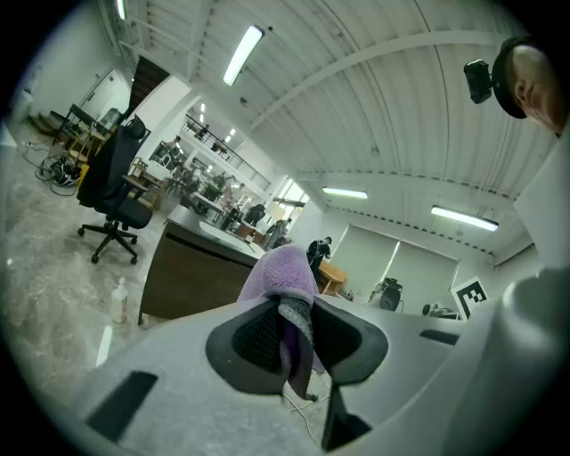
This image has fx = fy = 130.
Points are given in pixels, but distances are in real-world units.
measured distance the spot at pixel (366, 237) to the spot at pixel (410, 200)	198 centimetres
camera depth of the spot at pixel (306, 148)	283 centimetres
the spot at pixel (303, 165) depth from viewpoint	359 centimetres
